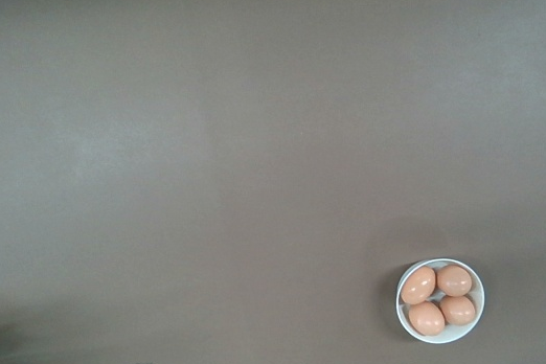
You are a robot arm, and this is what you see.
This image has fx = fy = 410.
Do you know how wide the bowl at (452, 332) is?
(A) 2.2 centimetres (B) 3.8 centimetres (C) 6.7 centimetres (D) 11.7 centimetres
D
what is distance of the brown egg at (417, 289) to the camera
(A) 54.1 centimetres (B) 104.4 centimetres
A
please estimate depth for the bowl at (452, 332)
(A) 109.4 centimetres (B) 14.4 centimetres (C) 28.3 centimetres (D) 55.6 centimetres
D
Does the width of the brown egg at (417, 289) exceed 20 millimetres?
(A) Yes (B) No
A
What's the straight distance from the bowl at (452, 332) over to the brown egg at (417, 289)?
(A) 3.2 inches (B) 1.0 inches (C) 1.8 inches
A
